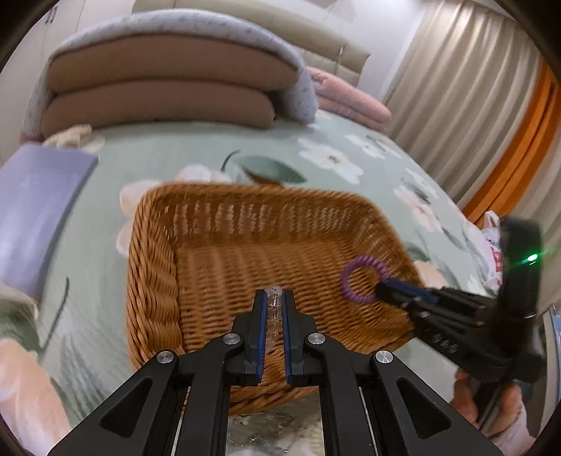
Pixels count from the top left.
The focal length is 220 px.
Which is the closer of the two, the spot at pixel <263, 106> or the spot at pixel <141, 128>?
The spot at pixel <141, 128>
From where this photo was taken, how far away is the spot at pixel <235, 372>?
~2.5 inches
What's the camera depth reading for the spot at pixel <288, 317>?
~3.7 inches
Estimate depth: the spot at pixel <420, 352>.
~8.8 inches
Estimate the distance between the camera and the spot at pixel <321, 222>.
~10.7 inches
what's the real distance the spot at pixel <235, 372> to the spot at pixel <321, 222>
~9.1 inches
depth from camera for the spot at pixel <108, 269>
~6.7 inches
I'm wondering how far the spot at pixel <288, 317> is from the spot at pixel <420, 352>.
~10.4 inches
